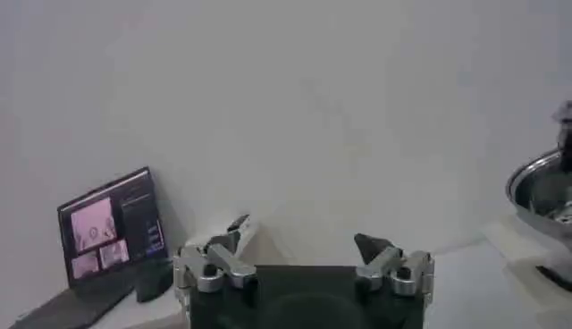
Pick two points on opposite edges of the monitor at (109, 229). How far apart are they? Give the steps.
Actual size ≈ 24.7 cm
Opposite edges: (97, 189), (122, 267)
Apparent size = √((122 - 97)² + (267 - 189)²) = 82 px
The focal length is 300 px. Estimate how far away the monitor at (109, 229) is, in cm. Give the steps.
Distance from the camera = focal length × actual size / apparent size = 300 × 24.7 / 82 = 90.4 cm
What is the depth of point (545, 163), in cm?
38.4
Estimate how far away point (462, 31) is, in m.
0.568
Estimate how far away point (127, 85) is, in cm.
81.6
